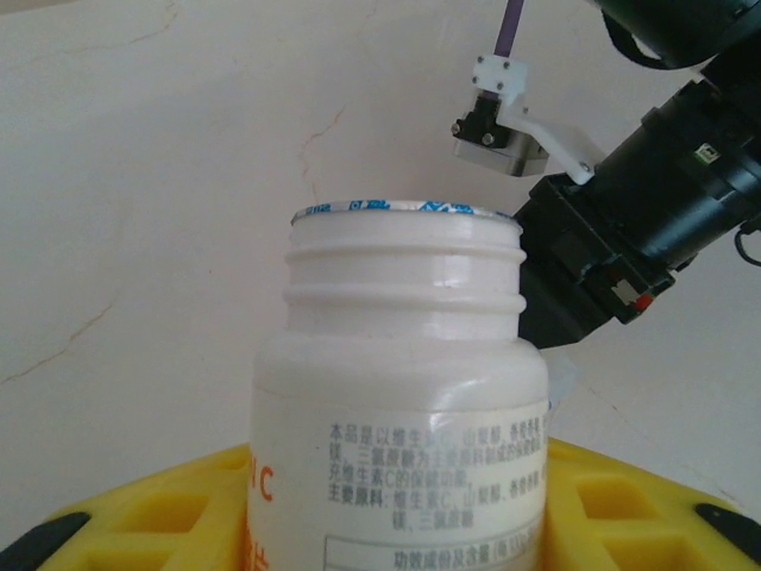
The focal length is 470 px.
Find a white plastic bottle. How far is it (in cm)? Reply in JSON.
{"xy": [400, 431], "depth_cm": 5.4}
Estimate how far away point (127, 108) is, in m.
0.332
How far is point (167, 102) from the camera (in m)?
0.343
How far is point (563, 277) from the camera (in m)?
0.202
